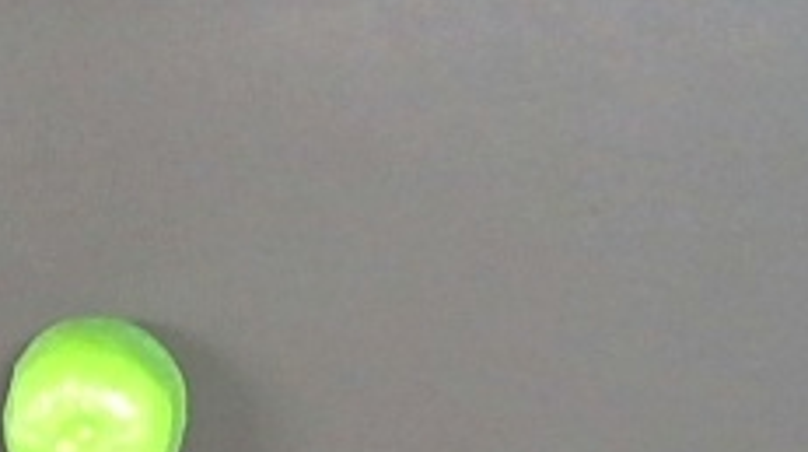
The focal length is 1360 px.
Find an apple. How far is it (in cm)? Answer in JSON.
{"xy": [96, 415], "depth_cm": 52.4}
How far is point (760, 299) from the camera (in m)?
0.58
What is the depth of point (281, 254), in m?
0.58
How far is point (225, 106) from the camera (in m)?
0.57
